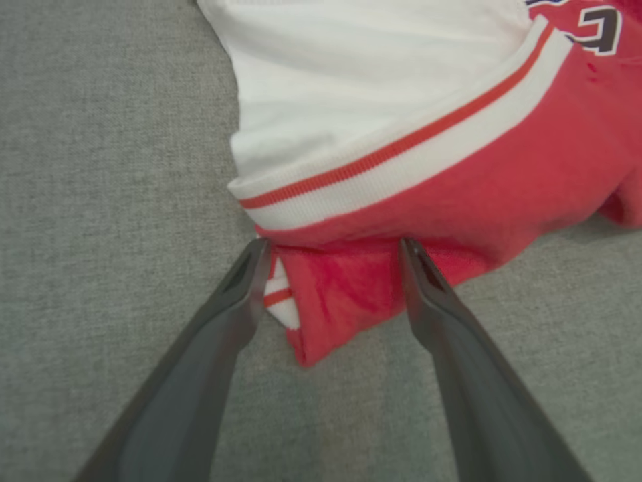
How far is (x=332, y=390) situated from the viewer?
0.102 m

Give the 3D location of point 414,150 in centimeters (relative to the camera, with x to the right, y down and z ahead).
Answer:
(2.6, -2.5, 9.0)

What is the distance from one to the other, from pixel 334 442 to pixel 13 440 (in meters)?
0.092

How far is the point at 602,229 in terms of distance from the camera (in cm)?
12.6

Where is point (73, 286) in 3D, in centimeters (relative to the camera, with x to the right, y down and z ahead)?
(-7.7, 1.4, 10.0)

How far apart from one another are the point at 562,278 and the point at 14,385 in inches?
7.20

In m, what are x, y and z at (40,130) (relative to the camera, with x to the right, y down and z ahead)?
(-0.101, -0.039, 0.113)

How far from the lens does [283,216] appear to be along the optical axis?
0.095m

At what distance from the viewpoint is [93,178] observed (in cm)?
11.0

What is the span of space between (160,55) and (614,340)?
8.13 inches

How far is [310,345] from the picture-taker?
9.9 centimetres

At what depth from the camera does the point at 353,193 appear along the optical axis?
3.59 inches

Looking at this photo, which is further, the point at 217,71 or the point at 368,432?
the point at 217,71

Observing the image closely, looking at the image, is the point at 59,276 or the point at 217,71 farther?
the point at 217,71

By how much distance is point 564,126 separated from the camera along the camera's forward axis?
102 millimetres

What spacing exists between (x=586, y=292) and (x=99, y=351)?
0.548 ft

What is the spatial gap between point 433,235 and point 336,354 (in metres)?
0.048

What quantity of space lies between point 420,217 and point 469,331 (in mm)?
37

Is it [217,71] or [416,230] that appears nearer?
[416,230]

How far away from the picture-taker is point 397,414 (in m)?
0.103

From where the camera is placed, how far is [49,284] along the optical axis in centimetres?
9.9
